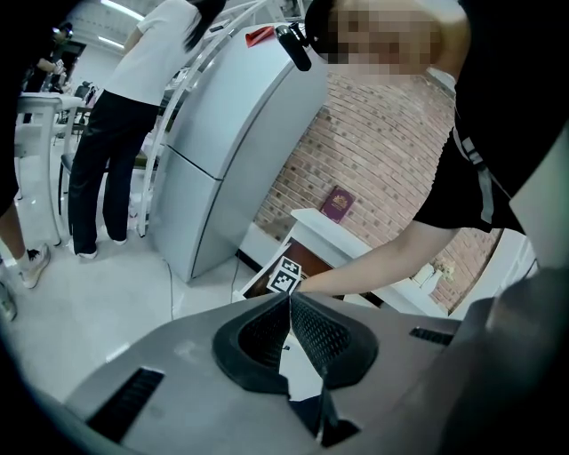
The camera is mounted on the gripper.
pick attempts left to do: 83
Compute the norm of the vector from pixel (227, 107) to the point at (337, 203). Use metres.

It's about 0.797 meters.

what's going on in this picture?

a fisheye view over a gripper shows a person in a black top reaching an arm towards the area in front of it, with a brick wall, a tall fridge and other people in a bright room behind.

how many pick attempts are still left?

there are 83 pick attempts left.

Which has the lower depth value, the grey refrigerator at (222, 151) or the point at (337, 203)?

The grey refrigerator is closest.

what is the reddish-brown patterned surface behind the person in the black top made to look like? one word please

brick

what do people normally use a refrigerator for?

it's used to keep food and drinks cold.

